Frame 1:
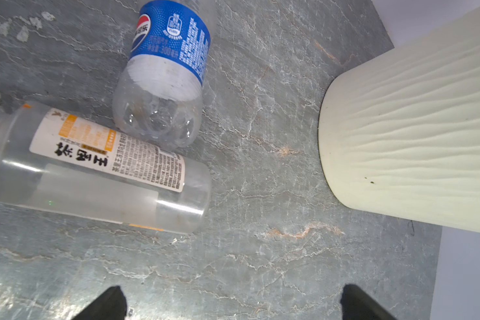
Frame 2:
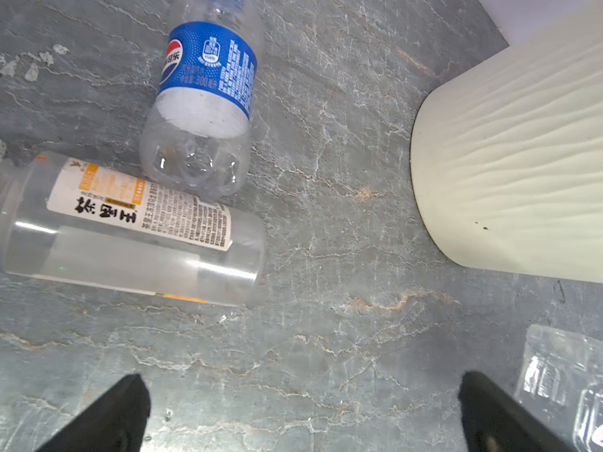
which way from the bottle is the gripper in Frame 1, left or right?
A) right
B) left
A)
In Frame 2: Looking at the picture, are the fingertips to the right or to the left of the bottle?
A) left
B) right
B)
